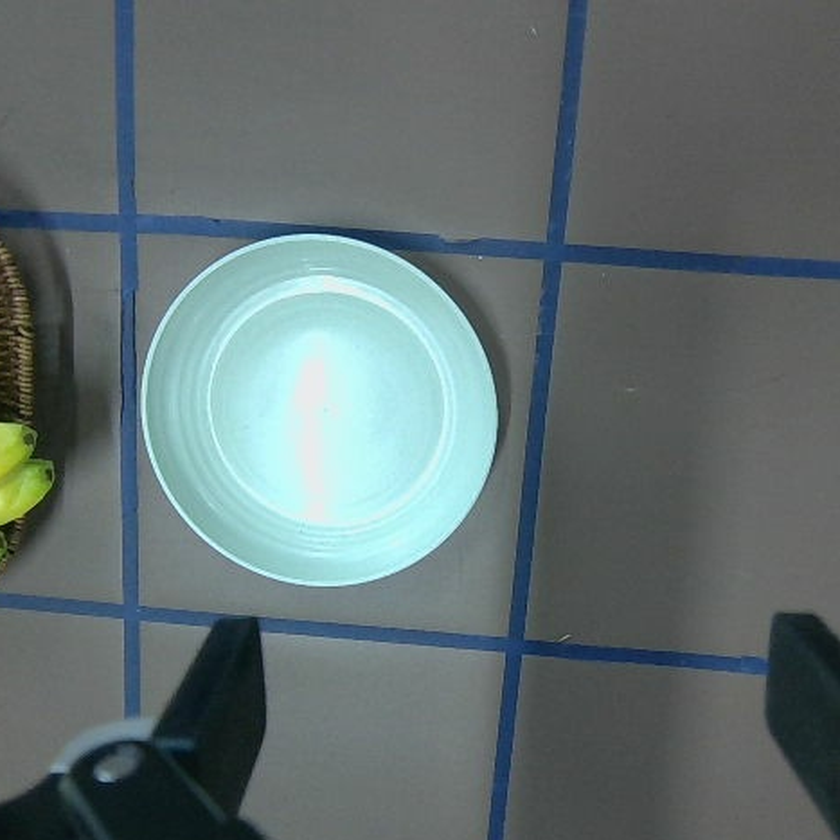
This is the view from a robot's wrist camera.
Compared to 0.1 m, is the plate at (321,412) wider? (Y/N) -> Y
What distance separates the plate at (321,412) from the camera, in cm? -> Roughly 48.3 cm
